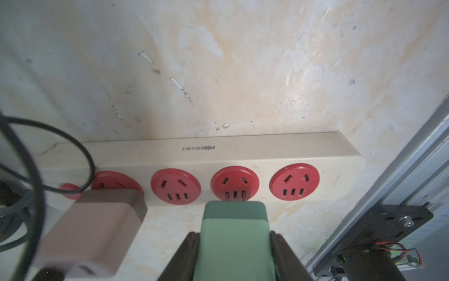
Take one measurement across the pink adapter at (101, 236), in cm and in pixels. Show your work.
Physical span ≈ 4.3 cm
Opposite edges: (62, 216), (127, 250)
Span in the image = √((127 − 62)² + (250 − 216)²) = 73 px
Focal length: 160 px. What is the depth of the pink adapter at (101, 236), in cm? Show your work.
Distance = focal length × physical span ÷ span in the image = 160 × 4.3 ÷ 73 = 9.4 cm
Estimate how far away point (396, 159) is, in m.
0.145
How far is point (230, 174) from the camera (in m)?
0.107
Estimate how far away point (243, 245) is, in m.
0.077
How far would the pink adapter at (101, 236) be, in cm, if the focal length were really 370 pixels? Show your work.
Distance = focal length × physical span ÷ span in the image = 370 × 4.3 ÷ 73 = 21.8 cm
